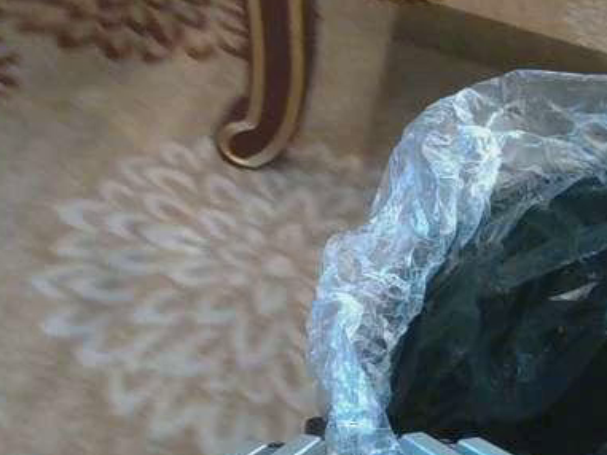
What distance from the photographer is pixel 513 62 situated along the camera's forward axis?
113.2 centimetres

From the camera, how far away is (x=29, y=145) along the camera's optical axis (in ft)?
2.387

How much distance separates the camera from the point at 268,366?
0.568m

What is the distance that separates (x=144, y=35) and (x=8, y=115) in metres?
0.264

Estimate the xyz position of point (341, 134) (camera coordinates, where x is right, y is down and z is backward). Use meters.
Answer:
(0.054, -0.123, -0.862)

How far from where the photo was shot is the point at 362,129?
2.882 ft

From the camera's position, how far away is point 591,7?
1.414 m

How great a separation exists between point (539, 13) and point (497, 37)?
0.198 m

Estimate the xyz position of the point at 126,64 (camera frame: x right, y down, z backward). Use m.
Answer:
(-0.238, -0.219, -0.885)

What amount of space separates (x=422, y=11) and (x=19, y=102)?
2.477 feet

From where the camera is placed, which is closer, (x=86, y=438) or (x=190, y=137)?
(x=86, y=438)

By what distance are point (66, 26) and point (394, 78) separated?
19.13 inches

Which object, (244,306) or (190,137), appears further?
(190,137)

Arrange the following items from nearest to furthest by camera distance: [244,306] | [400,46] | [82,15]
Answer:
[244,306], [82,15], [400,46]

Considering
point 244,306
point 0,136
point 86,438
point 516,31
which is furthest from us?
point 516,31

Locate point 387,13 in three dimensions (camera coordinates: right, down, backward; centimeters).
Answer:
(15.5, -38.4, -117.6)

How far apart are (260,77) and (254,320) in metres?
0.266

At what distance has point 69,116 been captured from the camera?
0.780m

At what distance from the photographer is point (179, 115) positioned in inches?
32.45

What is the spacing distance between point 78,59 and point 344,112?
1.198 feet

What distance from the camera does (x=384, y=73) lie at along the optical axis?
3.307 ft

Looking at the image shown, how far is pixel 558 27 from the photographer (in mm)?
1290
